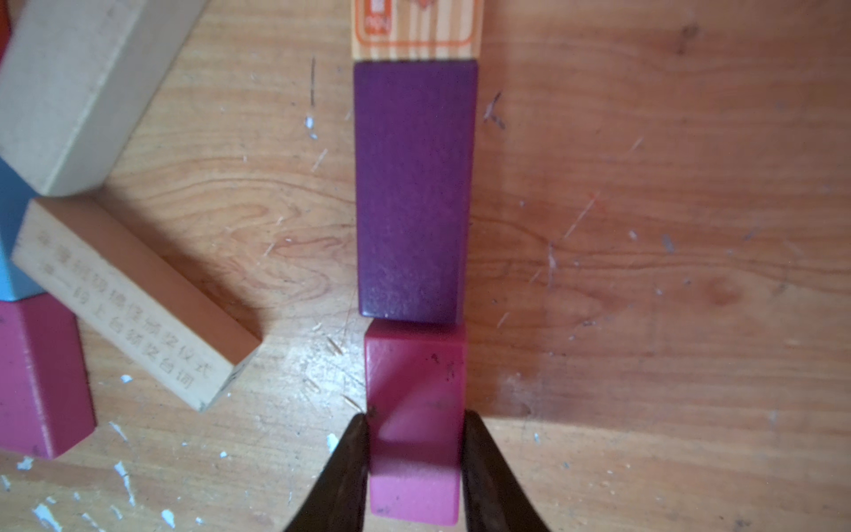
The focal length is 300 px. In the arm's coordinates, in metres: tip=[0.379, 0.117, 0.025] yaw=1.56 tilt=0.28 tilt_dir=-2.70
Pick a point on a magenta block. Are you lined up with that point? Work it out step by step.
Magenta block: at (414, 368)
Where the gripper would land: (418, 429)
Offset right in the image ~ 0.000 m
Offset up in the image ~ 0.025 m
Image right, in the arm's axes = (cos(yaw), sin(yaw)) = (cos(1.56), sin(1.56)) = (0.011, 1.000)
Image up, in the arm's axes = (-sin(yaw), cos(yaw)) = (-1.000, 0.011)
Move = offset right * image right + offset up * image up = 0.000 * (0.011, 1.000) + 0.025 * (-1.000, 0.011) = (-0.025, 0.000) m
Goal = tip + move = (0.379, 0.117) + (-0.025, 0.000) = (0.354, 0.117) m
Length of the move = sqrt((-0.025)**2 + 0.000**2) = 0.025 m
Lined up (within 0.02 m)? 0.025 >= 0.02, so no
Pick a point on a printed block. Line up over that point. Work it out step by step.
Printed block: at (417, 32)
Where the gripper would land: (418, 429)
Offset right in the image ~ 0.000 m
Offset up in the image ~ 0.101 m
Image right, in the arm's axes = (cos(yaw), sin(yaw)) = (cos(1.56), sin(1.56)) = (0.011, 1.000)
Image up, in the arm's axes = (-sin(yaw), cos(yaw)) = (-1.000, 0.011)
Move = offset right * image right + offset up * image up = 0.000 * (0.011, 1.000) + 0.101 * (-1.000, 0.011) = (-0.101, 0.001) m
Goal = tip + move = (0.379, 0.117) + (-0.101, 0.001) = (0.278, 0.118) m
Length of the move = sqrt((-0.101)**2 + 0.001**2) = 0.101 m
Lined up to begin with (within 0.02 m)? 0.101 >= 0.02, so no
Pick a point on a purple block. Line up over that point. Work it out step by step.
Purple block: at (414, 185)
Where the gripper would land: (418, 429)
Offset right in the image ~ -0.001 m
Offset up in the image ~ 0.071 m
Image right, in the arm's axes = (cos(yaw), sin(yaw)) = (cos(1.56), sin(1.56)) = (0.011, 1.000)
Image up, in the arm's axes = (-sin(yaw), cos(yaw)) = (-1.000, 0.011)
Move = offset right * image right + offset up * image up = -0.001 * (0.011, 1.000) + 0.071 * (-1.000, 0.011) = (-0.071, 0.000) m
Goal = tip + move = (0.379, 0.117) + (-0.071, 0.000) = (0.308, 0.117) m
Length of the move = sqrt((-0.071)**2 + 0.000**2) = 0.071 m
Lined up to begin with (within 0.02 m)? 0.071 >= 0.02, so no
